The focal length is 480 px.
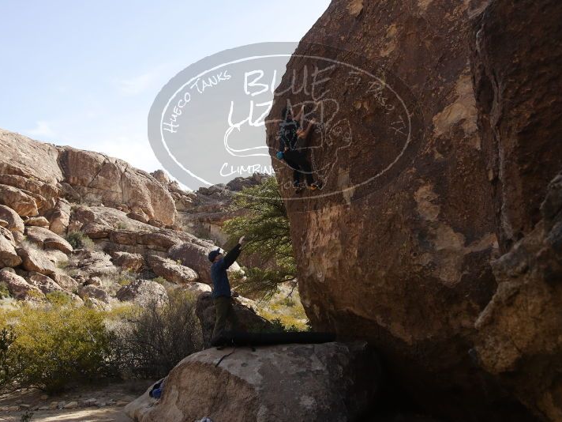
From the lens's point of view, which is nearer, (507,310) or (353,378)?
(507,310)

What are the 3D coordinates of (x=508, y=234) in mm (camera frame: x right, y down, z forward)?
(1283, 131, 2702)

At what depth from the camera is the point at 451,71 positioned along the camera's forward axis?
495 centimetres

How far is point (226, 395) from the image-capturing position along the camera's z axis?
487 centimetres

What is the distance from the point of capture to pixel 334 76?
20.9ft

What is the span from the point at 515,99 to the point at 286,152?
170 inches

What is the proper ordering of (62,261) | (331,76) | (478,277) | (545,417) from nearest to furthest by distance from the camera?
(545,417) < (478,277) < (331,76) < (62,261)

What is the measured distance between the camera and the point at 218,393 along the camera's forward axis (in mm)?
4949

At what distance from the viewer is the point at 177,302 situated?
41.6 ft

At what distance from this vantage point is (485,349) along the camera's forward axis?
8.29 feet

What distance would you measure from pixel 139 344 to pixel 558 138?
943cm

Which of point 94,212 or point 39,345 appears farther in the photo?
point 94,212

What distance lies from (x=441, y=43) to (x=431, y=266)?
7.89 ft

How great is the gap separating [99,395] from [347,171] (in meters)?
6.05

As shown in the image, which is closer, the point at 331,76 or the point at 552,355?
the point at 552,355

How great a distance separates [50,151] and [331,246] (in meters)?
26.6

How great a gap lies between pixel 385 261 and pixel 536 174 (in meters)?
2.57

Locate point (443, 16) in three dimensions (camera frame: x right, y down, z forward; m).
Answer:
(1.75, -2.09, 5.18)

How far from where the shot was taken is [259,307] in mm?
18448

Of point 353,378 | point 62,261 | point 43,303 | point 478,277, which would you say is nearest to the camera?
point 478,277

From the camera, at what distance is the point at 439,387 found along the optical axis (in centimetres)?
510

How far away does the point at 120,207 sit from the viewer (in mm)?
30275

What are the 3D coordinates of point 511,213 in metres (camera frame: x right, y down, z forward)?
(1.29, 0.02, 2.68)
